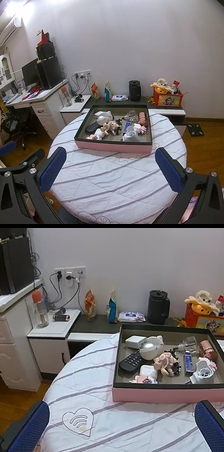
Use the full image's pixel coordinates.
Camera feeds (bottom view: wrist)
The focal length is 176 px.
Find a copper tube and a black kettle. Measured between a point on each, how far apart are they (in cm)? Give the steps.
Copper tube: pixel (207, 348), depth ≈ 43.8 cm
Black kettle: pixel (157, 307), depth ≈ 115.8 cm
Gap in the image plane ≈ 29.1 cm
Depth gap = 115.8 − 43.8 = 72.0 cm
Total distance = √(gap in the image plane² + depth gap²) = √(29.1² + 72.0²) = 77.7 cm
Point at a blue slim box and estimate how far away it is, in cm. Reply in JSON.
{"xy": [187, 360], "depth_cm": 44.0}
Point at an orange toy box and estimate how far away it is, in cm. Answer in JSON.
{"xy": [207, 323], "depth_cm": 109.6}
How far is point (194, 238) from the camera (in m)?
0.969
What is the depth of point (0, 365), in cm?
107.0
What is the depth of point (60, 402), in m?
0.355
